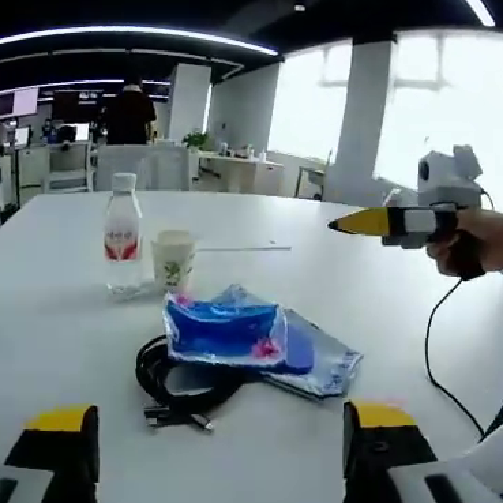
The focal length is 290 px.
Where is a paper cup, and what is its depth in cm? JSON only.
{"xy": [173, 250], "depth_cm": 39.7}
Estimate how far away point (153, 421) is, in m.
0.226
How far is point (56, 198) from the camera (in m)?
0.897
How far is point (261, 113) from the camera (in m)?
4.477
